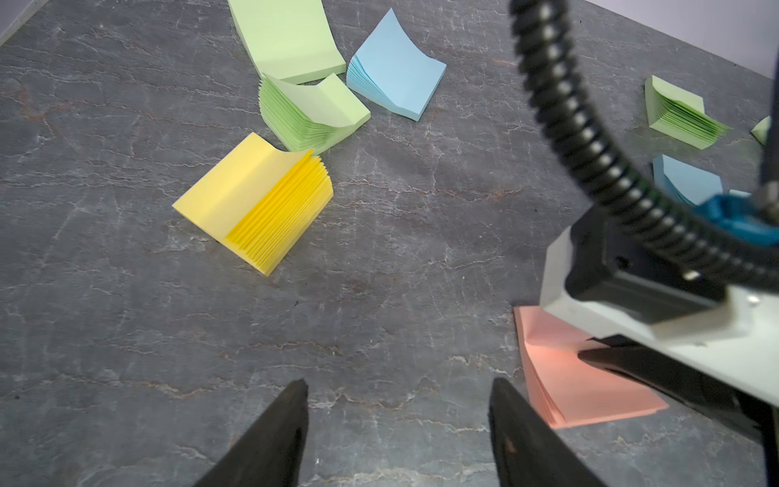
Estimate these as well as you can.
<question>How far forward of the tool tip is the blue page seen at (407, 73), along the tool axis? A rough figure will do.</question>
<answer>About 10 inches.</answer>
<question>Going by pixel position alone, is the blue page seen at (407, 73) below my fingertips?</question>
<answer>No.</answer>
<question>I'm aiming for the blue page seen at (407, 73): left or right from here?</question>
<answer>Right.</answer>
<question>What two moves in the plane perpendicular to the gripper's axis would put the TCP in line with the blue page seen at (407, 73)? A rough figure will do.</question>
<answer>Right 1 inch, up 4 inches.</answer>
